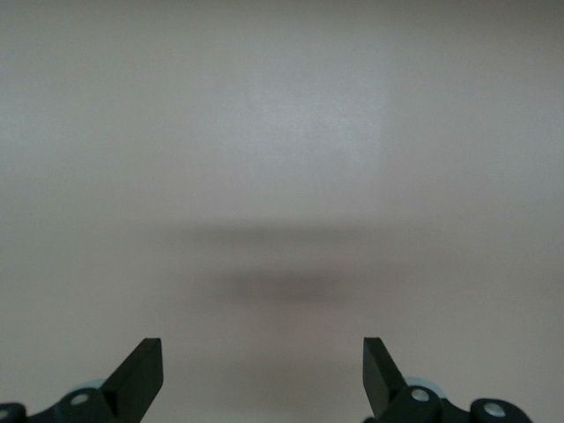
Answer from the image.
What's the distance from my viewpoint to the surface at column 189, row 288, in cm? roughly 52.2 cm
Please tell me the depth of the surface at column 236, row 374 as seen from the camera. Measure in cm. roughly 53.7 cm
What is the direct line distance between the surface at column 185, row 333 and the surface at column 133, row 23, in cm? roughly 46.1 cm
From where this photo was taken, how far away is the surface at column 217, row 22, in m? roughly 0.471 m
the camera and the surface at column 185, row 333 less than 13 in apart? nope
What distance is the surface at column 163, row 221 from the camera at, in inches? roughly 20.1 in
